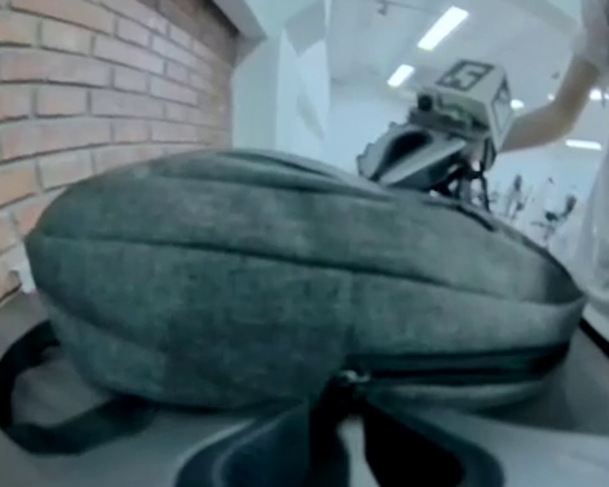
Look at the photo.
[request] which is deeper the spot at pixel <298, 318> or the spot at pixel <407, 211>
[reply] spot at pixel <407, 211>
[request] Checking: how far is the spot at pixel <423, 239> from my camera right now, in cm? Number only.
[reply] 9.6
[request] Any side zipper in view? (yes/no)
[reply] Yes.
